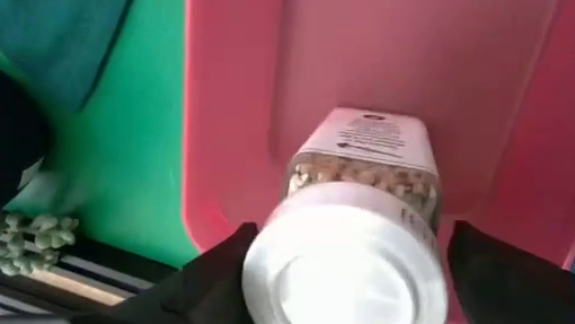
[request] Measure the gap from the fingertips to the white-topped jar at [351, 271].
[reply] ~33 mm
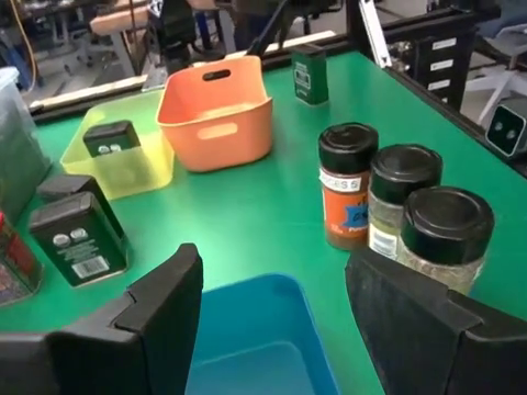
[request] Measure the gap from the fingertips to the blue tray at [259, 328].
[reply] ~160 mm
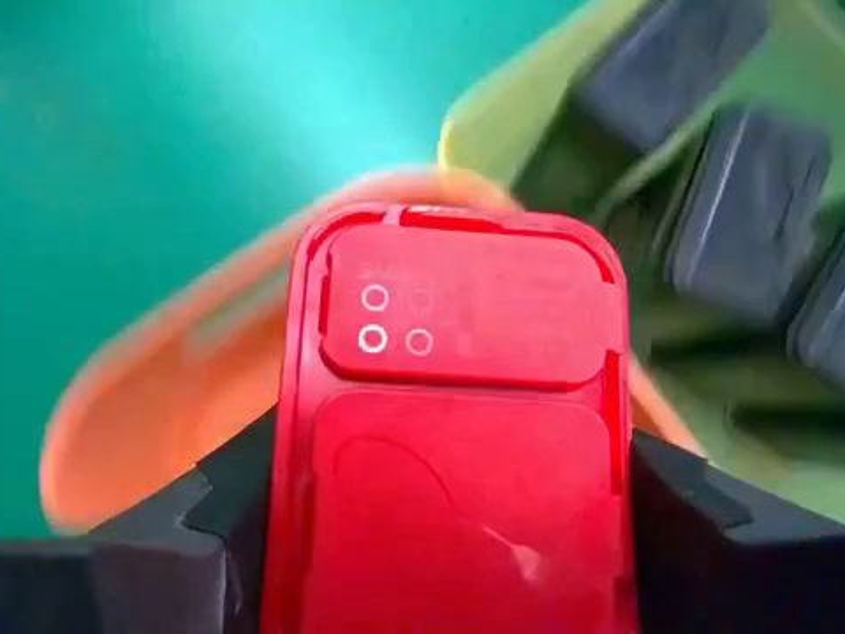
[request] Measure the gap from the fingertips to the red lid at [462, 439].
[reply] ~37 mm
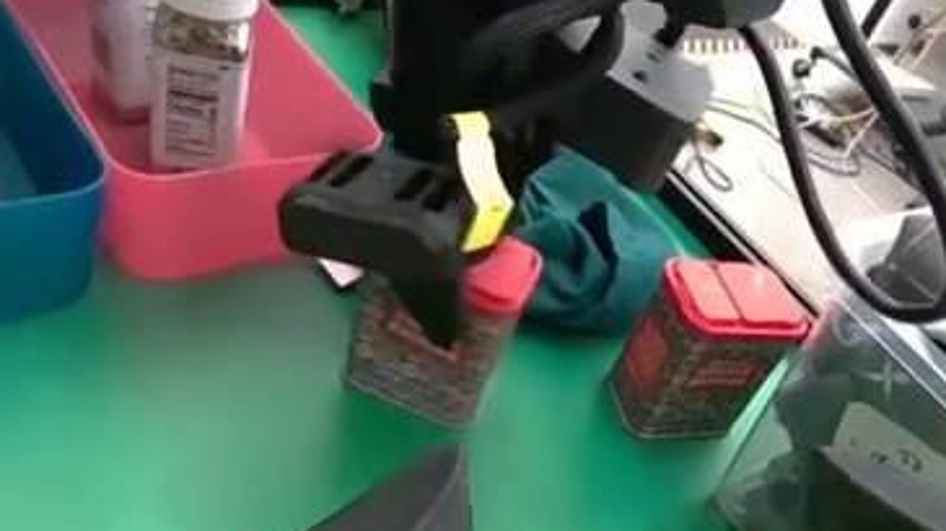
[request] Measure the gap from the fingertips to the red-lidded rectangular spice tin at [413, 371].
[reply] ~274 mm
